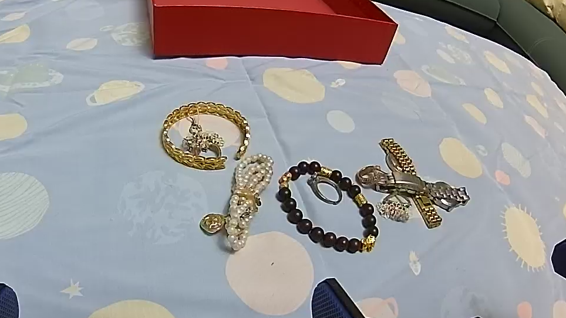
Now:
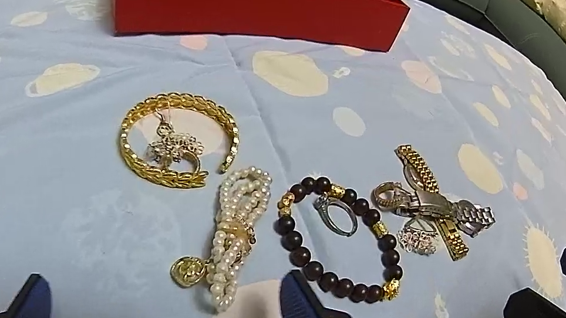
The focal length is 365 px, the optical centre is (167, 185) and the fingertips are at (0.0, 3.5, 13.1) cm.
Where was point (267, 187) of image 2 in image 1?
[270, 167]
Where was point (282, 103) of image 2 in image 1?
[285, 108]
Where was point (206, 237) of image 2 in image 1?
[225, 202]
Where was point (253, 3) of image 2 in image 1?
[263, 30]
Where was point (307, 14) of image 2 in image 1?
[310, 37]
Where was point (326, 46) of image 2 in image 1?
[326, 61]
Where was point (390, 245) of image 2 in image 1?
[368, 211]
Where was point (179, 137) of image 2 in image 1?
[206, 134]
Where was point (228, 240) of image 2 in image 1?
[240, 201]
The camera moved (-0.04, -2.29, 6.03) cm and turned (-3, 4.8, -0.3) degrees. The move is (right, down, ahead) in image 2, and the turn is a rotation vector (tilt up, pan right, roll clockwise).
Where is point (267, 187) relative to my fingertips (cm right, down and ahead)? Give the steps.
In image 1: (270, 167)
Lens distortion: small
With the camera's turn undone = (270, 167) rotated by (3, -4.8, 0.3) degrees = (238, 149)
Disparity in y = 149 - 187 = -38 px
Pixels from centre = 149 - 185 = -36 px
Depth = (focal length × move down - pixels from centre × move ahead) / disparity = (365 × (-2.29) - (-36) × 6.03) / (-38) = (-835.85 - (-217.08)) / (-38) = -618.77 / (-38) = 16.3 cm
Right of the camera = (x - centre x) × depth / focal length = (267 - 167) × 16.3 / 365 = 4.5 cm
Down from the camera = (y - centre y) × depth / focal length = (187 - 185) × 16.3 / 365 = 0.1 cm
From the fingertips = (right, down, depth) - fingertips = (4.5, 0.1, 16.3) - (0.0, 3.5, 13.1) = (4.5, -3.4, 3.2) cm
If I closed now, would that point be between the fingertips? no
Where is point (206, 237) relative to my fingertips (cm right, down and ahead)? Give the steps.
In image 1: (225, 202)
Lens distortion: small
With the camera's turn undone = (225, 202) rotated by (3, -4.8, 0.3) degrees = (194, 183)
Disparity in y = 183 - 237 = -54 px
Pixels from centre = 183 - 185 = -2 px
Depth = (focal length × move down - pixels from centre × move ahead) / disparity = (365 × (-2.29) - (-2) × 6.03) / (-54) = (-835.85 - (-12.06)) / (-54) = -823.79 / (-54) = 15.3 cm
Right of the camera = (x - centre x) × depth / focal length = (206 - 167) × 15.3 / 365 = 1.6 cm
Down from the camera = (y - centre y) × depth / focal length = (237 - 185) × 15.3 / 365 = 2.2 cm
From the fingertips = (right, down, depth) - fingertips = (1.6, 2.2, 15.3) - (0.0, 3.5, 13.1) = (1.6, -1.3, 2.2) cm
If I closed now, would that point be between the fingertips? no
